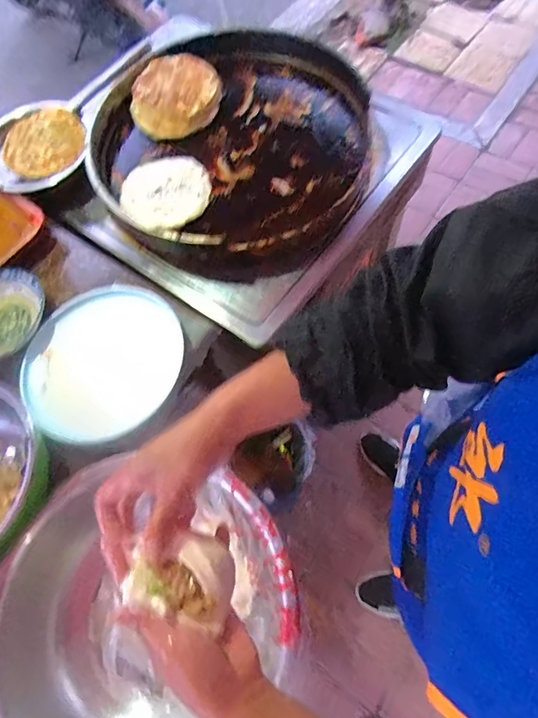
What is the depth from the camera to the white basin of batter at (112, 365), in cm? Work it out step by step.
Edge pixels: (21, 364), (183, 364)
True size parallel to the image plane ≈ 25.7 cm
Apparent size = 183 - 21 = 162 px
Focal length ≈ 450 px
Distance = focal length × true size / apparent size = 450 × 25.7 / 162 = 71.4 cm
